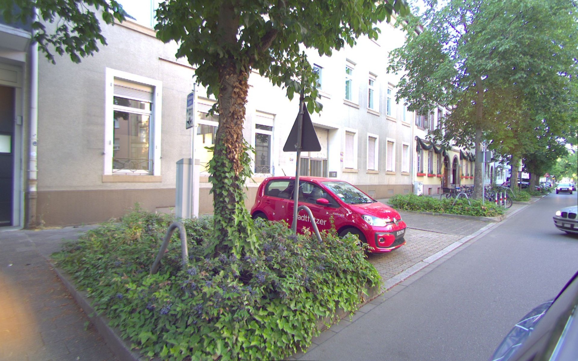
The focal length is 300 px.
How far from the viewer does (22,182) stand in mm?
6631

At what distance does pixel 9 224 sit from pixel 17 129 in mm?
2070

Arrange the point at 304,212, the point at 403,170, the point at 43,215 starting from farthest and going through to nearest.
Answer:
the point at 403,170 → the point at 43,215 → the point at 304,212

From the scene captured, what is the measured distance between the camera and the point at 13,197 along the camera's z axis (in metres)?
6.78

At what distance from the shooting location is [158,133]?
8.56m

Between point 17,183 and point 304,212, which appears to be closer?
point 304,212

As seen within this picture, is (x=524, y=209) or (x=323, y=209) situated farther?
(x=524, y=209)

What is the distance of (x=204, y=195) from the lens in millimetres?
9585

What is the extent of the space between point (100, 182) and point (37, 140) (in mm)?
1543

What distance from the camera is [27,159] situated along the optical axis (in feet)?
21.3

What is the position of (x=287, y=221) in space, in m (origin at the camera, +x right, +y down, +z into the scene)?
(0.05, 0.94, 6.49)

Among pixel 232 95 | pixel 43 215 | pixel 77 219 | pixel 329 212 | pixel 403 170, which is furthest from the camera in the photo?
pixel 403 170

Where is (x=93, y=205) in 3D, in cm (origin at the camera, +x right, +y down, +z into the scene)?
(-472, 68, 735)

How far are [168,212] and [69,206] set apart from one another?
3113mm

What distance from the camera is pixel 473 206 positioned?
1171 centimetres

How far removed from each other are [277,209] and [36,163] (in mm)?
5356

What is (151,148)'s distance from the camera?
28.3 ft

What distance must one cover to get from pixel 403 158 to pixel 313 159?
30.8 ft

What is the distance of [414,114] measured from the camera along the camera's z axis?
22288mm

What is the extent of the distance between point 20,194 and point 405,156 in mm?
20944

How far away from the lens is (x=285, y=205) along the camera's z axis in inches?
258

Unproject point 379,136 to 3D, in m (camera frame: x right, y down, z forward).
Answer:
(5.77, -2.40, 18.25)
